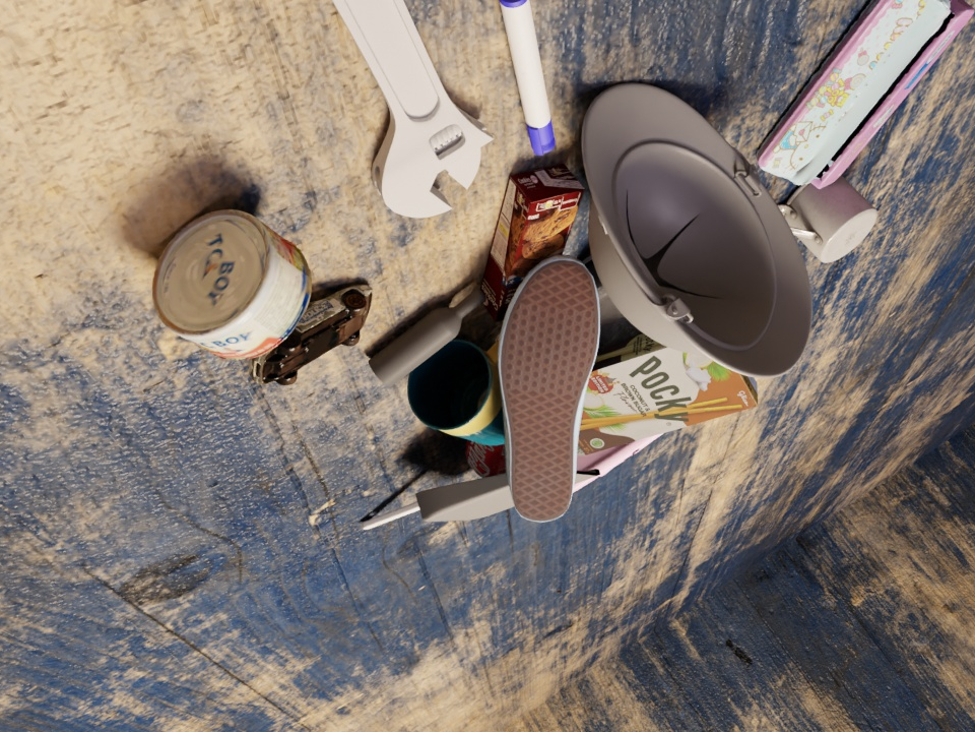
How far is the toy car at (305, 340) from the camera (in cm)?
69.7
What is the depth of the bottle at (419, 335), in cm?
79.5
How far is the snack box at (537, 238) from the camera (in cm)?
77.4
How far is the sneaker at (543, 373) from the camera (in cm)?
83.0
